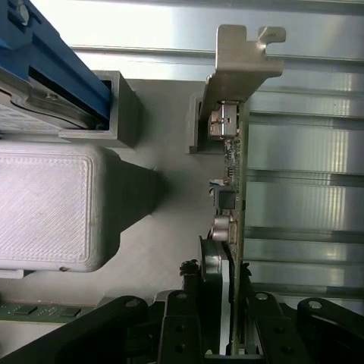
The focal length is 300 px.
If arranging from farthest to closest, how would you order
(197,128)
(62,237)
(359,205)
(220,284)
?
1. (359,205)
2. (197,128)
3. (220,284)
4. (62,237)

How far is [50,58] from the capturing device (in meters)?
0.100

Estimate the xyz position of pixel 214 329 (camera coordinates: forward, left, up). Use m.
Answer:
(0.121, -0.013, -0.060)

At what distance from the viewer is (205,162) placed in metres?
0.203

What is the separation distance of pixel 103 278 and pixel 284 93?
0.179 meters

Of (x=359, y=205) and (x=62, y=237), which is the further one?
(x=359, y=205)

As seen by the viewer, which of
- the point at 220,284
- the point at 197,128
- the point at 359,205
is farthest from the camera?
the point at 359,205

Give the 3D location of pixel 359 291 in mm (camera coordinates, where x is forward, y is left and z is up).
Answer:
(202, -125, -77)

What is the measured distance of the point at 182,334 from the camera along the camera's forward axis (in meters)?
0.080

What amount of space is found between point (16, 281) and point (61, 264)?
175mm

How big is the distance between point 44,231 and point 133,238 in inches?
5.69

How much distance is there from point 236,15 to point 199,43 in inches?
1.26

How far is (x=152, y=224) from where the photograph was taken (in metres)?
0.205

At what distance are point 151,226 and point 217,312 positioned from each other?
0.310 feet

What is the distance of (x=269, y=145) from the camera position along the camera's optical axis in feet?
0.676

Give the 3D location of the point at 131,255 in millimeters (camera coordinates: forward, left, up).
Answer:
(206, 35, -51)

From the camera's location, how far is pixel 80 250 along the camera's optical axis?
2.51 inches

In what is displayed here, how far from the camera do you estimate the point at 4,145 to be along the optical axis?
0.217 ft

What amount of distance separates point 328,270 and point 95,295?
16.3 cm

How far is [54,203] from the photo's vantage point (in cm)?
6.4

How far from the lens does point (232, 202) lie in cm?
13.1

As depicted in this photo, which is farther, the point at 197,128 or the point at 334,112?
the point at 334,112

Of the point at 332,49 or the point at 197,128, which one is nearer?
the point at 197,128
